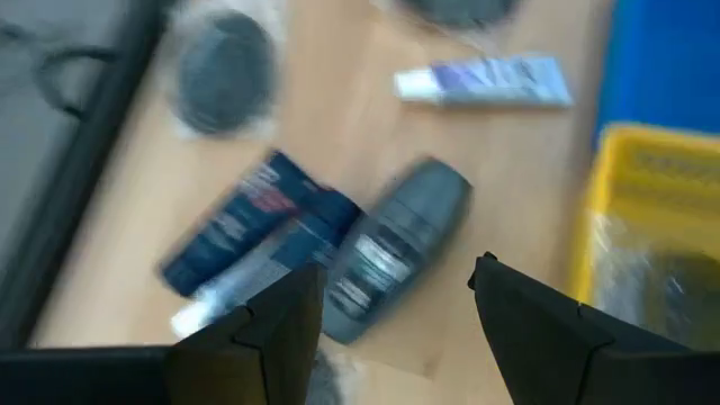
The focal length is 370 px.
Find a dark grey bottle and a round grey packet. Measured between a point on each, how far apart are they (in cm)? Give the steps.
Dark grey bottle: at (399, 241), depth ~ 17.8 cm
Round grey packet: at (226, 70), depth ~ 25.6 cm
Difference across the image ~ 16.0 cm
Depth difference = 25.6 - 17.8 = 7.8 cm
Total distance = sqrt(difference across the image**2 + depth difference**2) = sqrt(16.0**2 + 7.8**2) = 17.8 cm
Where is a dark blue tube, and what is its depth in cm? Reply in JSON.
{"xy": [253, 230], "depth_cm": 21.8}
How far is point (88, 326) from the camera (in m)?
0.24
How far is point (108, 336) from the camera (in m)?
0.23
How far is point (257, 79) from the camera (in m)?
0.25
